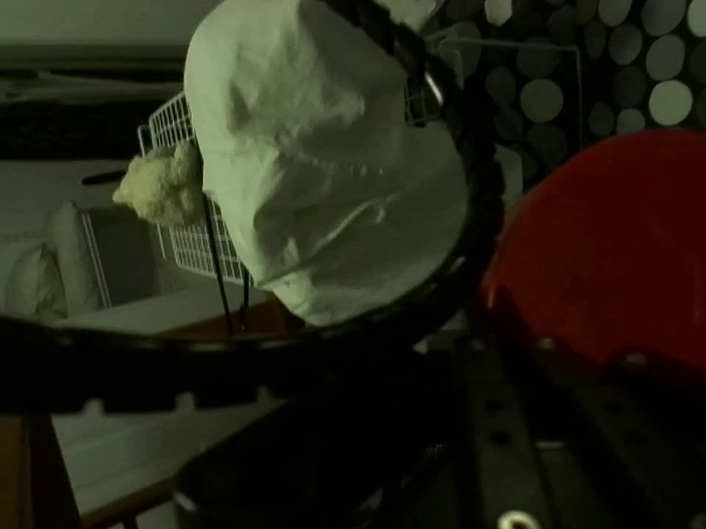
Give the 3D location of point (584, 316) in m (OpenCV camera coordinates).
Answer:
(0.087, 0.019, 0.198)

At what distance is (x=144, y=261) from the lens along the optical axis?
207.0 centimetres

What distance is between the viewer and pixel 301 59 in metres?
0.420

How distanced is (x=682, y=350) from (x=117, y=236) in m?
2.069

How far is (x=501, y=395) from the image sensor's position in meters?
0.099

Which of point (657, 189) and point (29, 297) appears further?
point (29, 297)

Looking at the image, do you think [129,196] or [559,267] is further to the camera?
[129,196]

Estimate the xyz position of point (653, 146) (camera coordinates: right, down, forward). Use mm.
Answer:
(96, -38, 168)

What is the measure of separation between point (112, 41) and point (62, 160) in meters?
0.549

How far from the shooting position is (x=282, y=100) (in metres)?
0.433

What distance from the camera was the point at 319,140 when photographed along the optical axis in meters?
0.431

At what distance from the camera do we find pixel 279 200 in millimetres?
422

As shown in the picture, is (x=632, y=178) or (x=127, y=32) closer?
(x=632, y=178)

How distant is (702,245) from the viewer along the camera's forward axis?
18.2cm

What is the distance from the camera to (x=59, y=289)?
1.930 m

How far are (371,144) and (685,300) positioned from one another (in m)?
0.304

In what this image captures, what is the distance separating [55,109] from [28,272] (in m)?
0.573

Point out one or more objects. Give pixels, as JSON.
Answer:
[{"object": "dark cable", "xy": [479, 184]}]
